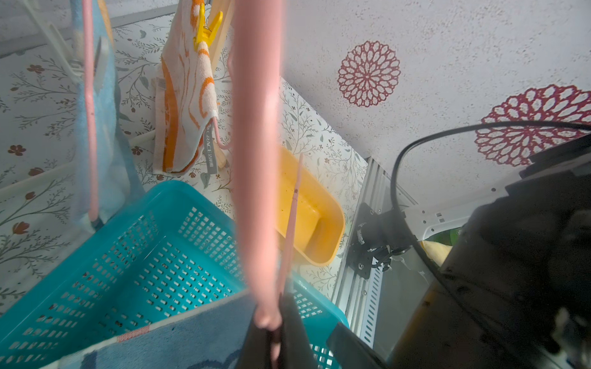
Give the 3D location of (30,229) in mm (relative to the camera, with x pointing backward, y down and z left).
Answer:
(-247, 55, 339)

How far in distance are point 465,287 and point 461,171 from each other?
74.5 cm

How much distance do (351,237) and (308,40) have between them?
0.556 meters

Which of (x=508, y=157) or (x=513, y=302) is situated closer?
(x=513, y=302)

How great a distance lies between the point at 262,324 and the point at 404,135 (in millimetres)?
761

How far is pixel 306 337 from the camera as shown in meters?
0.071

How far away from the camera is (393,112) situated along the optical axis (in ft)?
2.240

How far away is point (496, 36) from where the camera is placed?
0.506 m

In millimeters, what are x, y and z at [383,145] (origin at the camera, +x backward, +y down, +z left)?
(-756, -127, -298)

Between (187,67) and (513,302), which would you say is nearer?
(513,302)

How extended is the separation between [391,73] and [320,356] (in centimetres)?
65.6

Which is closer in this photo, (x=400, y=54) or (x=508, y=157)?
(x=400, y=54)

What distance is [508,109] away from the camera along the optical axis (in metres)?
0.577

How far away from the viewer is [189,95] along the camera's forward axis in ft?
0.898

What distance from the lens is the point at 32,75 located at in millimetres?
314

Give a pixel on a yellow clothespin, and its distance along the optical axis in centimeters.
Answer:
(205, 28), 24.6 centimeters

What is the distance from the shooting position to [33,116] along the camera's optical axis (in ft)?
0.956

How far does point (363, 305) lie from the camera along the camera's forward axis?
1.649ft
